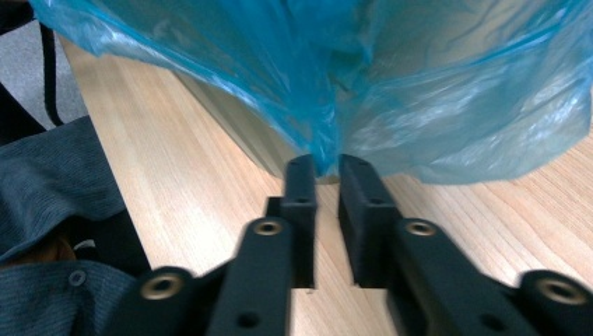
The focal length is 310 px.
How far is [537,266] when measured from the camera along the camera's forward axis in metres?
0.195

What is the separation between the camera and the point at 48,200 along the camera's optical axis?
0.242m

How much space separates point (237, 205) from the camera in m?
0.241

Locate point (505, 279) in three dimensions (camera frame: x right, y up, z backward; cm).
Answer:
(13.5, -7.2, -19.4)

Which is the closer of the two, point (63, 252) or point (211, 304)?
point (211, 304)

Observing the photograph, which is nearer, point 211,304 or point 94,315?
point 211,304

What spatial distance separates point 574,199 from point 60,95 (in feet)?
4.912

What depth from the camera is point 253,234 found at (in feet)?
0.227

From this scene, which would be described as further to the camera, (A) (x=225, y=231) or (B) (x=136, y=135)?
(B) (x=136, y=135)

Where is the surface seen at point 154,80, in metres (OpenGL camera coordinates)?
(-0.146, 0.090, -0.313)

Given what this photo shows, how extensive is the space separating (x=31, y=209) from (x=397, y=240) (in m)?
0.292

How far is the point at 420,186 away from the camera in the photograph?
226 mm

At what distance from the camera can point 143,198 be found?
10.05 inches

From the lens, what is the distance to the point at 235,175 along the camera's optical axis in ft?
0.830

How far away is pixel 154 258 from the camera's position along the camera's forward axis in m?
0.232

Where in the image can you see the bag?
[420,90]

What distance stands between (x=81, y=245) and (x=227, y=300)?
296mm

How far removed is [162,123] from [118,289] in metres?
0.147
